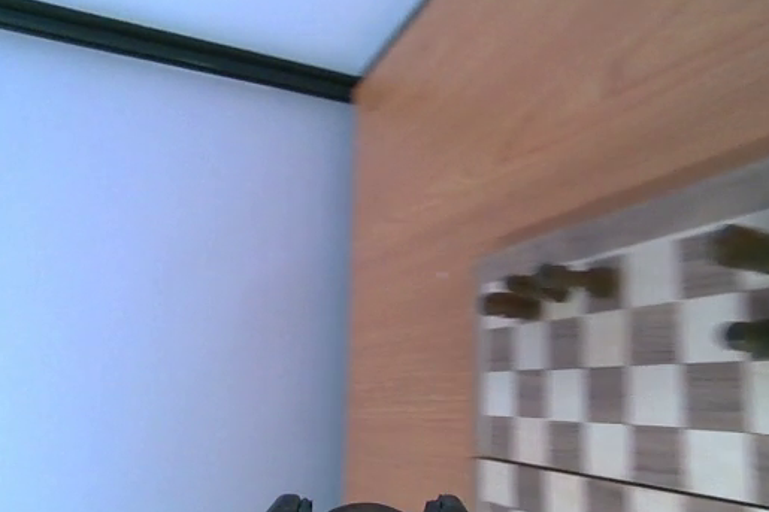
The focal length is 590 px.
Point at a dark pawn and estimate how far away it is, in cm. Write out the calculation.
Position in the image: (744, 248)
Opposite edges: (747, 269), (753, 231)
Apparent span = sqrt((753 - 747)^2 + (269 - 231)^2) = 38 px
True span ≈ 1.5 cm
Distance = focal length * true span / apparent span = 590 * 1.5 / 38 = 23.3 cm
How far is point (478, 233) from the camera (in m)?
0.48
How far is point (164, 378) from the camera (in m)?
0.69
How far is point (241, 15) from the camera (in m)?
0.67
